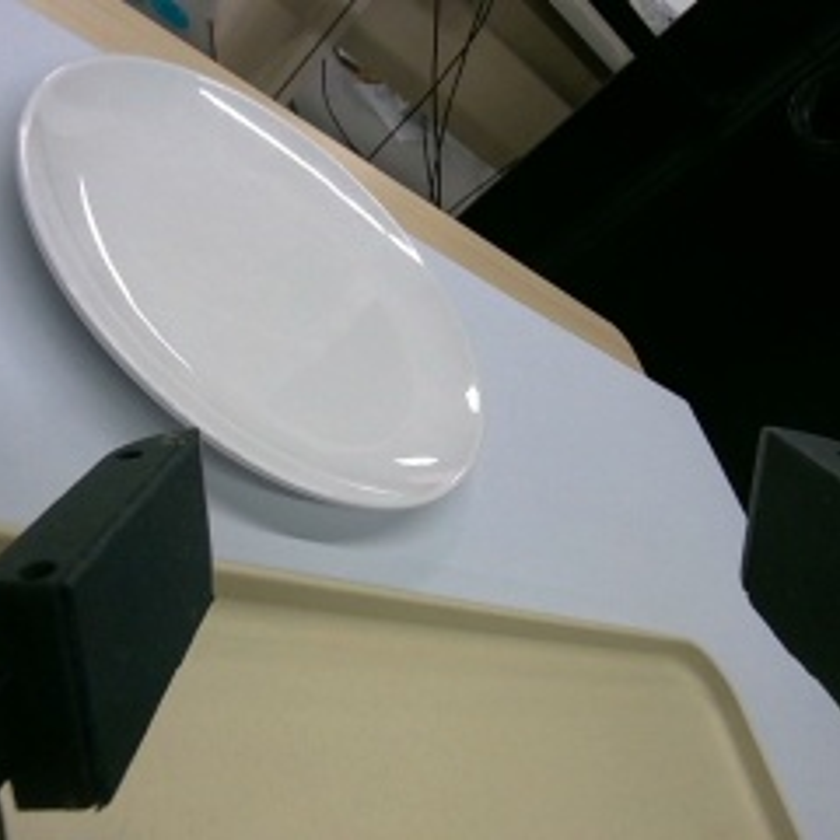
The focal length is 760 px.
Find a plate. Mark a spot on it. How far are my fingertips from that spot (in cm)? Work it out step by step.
Where the fingertips would meet: at (483, 471), depth ≈ 11.4 cm
Plate: at (253, 288), depth ≈ 29.6 cm
Forward = object depth − fingertip depth = 29.6 − 11.4 = 18.2 cm
Right of the fingertips ≈ -7.4 cm
Down from the fingertips ≈ -5.9 cm
Straight-line distance = √(forward² + right² + down²) = √(18.2² + (-7.4)² + (-5.9)²) = 20.5 cm
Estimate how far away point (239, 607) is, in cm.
20.8
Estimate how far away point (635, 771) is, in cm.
30.3
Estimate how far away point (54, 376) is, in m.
0.209
